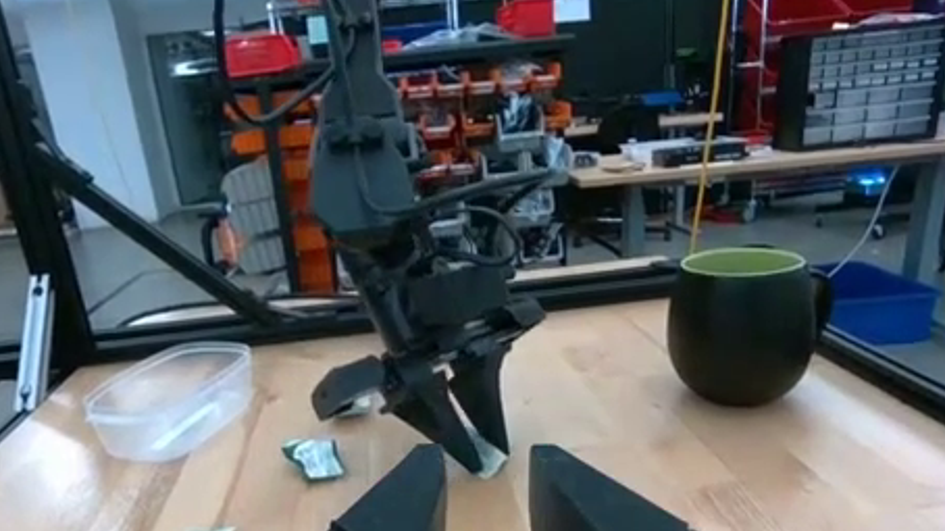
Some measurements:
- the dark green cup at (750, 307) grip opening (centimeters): 11
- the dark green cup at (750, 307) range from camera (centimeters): 47
